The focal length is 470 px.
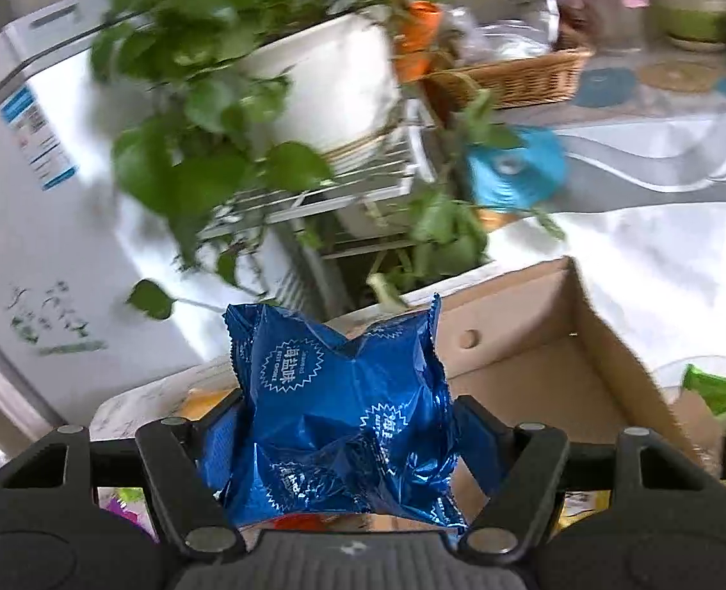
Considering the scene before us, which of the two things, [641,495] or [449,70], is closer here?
[641,495]

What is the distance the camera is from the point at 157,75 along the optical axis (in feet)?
1.083

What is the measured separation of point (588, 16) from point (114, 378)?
0.878 m

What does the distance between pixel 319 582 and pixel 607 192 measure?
0.498 m

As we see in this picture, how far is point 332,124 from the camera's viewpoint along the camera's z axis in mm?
425

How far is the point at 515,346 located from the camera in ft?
1.264

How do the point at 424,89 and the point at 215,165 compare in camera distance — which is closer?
the point at 215,165

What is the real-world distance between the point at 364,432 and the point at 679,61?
664 millimetres

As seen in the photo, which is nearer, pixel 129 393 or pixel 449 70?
pixel 449 70

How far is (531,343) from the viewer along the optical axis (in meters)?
0.385

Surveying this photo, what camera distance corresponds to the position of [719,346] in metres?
0.528

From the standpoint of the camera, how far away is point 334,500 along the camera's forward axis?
0.123m

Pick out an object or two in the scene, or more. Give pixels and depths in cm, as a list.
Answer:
- crumpled blue foil snack bag (341, 398): 12.4 cm
- box (552, 366): 36.8 cm
- wicker basket (520, 73): 45.2 cm

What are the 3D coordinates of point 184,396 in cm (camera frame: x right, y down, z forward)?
(-21.1, 12.1, 53.0)

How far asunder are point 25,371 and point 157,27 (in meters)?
0.722

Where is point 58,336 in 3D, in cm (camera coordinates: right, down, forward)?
(-45.3, 6.3, 60.4)

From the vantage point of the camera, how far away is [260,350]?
13.4 centimetres

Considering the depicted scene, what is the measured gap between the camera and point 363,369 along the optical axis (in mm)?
129
